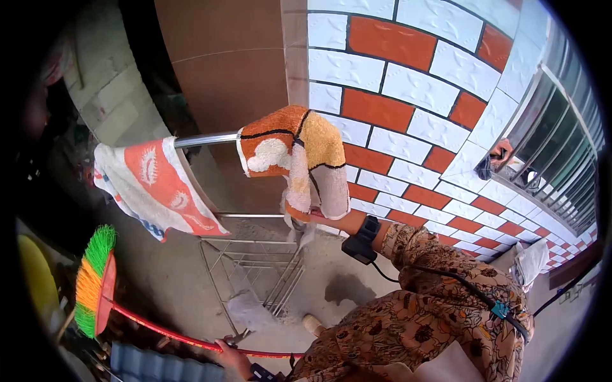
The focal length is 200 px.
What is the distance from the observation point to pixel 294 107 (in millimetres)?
203

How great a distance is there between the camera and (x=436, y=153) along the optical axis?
0.541 metres

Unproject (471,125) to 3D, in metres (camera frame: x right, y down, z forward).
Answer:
(0.457, -0.200, 0.395)

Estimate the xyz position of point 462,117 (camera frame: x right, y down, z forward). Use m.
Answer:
(0.423, -0.216, 0.395)

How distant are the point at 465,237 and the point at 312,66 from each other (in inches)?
46.79

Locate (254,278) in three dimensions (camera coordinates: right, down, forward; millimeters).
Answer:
(-384, 557, 1174)

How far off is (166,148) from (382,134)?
0.575 metres

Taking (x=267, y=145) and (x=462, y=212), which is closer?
(x=267, y=145)

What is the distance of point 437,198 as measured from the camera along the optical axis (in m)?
0.710

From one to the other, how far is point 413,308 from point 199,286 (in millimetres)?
1466

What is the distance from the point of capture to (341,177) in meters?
0.264

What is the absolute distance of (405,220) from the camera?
945mm

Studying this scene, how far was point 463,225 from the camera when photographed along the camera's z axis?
2.634ft

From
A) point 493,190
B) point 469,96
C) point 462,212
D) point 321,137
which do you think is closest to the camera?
point 321,137

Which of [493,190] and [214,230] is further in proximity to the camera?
[493,190]

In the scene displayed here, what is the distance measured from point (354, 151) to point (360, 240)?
40.7cm

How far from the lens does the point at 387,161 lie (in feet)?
2.148

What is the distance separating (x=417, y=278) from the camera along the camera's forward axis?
0.801ft

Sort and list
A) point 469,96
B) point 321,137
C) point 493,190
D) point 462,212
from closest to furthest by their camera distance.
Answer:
point 321,137, point 469,96, point 493,190, point 462,212

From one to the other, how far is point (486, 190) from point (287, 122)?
803 mm

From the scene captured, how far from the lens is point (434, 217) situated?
82.6cm

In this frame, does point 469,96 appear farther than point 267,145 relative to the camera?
Yes

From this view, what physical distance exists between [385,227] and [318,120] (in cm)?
25.8
